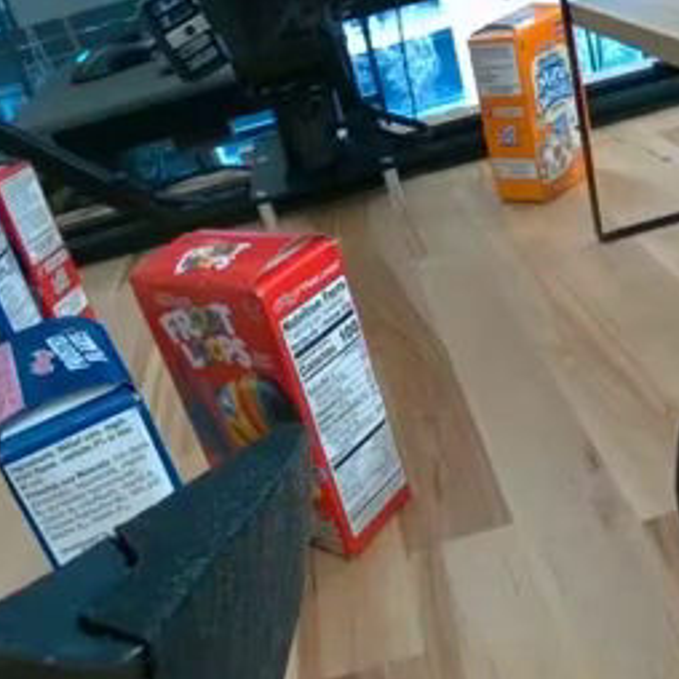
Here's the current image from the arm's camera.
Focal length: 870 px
On which side should I place a label so it sits over the orange box at <522, 70>, right or left? right
In photo terms, if a rope tied to the blue cereal box at <89, 471> is pulled rightwards, does the blue cereal box at <89, 471> move toward the centre or away from the centre? toward the centre
